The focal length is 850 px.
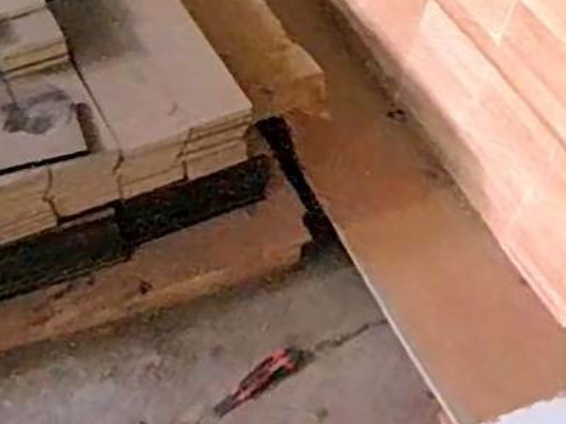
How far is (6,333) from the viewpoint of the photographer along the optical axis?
1558 mm

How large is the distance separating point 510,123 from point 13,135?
948 mm

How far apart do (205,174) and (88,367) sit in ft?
1.416

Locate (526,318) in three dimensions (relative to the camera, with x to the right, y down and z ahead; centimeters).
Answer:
(49.5, 21.6, 183.3)

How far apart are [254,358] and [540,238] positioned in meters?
0.598

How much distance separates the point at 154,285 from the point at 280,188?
343 millimetres

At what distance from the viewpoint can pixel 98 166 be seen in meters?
1.473

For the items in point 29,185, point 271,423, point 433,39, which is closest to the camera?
point 29,185

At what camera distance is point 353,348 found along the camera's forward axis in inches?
67.50

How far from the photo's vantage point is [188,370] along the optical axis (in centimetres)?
162.0

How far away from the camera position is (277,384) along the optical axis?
1.650 m

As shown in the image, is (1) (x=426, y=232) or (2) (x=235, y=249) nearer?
(2) (x=235, y=249)

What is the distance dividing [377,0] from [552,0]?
603 millimetres

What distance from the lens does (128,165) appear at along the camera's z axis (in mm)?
1506

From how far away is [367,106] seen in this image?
7.047 ft

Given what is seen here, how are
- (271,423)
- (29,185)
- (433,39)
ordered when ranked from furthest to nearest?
(433,39)
(271,423)
(29,185)

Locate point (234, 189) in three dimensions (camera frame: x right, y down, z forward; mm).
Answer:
(-99, -45, 1721)

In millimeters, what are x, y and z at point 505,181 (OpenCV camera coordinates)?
(447, -65, 1790)

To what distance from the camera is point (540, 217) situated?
1.695m

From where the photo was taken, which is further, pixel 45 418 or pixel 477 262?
pixel 477 262

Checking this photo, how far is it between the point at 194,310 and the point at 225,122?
37.7 cm

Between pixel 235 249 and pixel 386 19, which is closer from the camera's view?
pixel 235 249

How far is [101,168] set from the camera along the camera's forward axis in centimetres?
147.8
